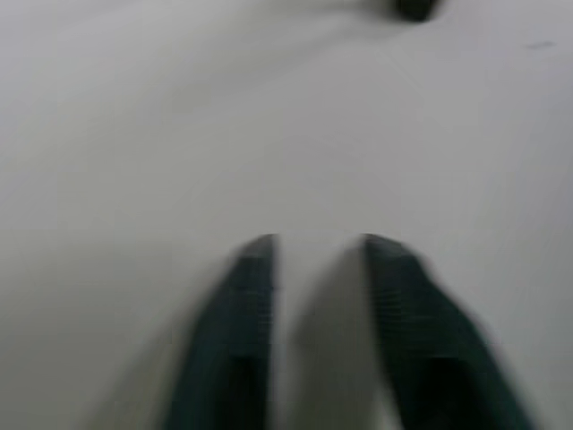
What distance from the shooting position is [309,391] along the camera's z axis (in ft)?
0.256

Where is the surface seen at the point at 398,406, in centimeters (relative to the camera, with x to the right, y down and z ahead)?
(2.2, 3.8, 7.1)

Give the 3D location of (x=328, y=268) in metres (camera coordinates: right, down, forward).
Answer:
(0.011, 0.014, 0.095)

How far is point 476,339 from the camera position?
0.215 feet

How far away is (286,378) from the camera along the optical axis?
8.0 cm

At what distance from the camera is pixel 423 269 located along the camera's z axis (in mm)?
77

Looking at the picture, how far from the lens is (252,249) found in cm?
9.4

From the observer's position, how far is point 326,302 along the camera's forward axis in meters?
0.091

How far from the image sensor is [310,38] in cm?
14.6

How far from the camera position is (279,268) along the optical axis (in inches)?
3.71

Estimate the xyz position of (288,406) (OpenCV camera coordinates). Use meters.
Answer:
(0.000, 0.040, 0.076)

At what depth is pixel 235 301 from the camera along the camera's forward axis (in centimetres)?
6.8

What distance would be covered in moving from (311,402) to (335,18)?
14.9 centimetres
